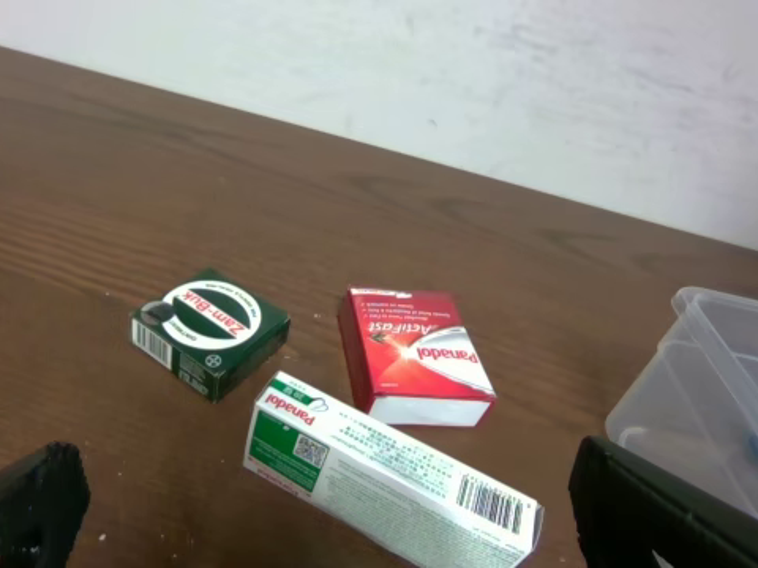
The arm's lateral step to align the jaws with the green square box at (212, 330) is 6 centimetres left.
The along-axis distance from the fingertips to the green square box at (212, 330) works out to 17 centimetres.
The forward distance from the fingertips along the tool axis to the red box at (419, 379) is 16 centimetres.
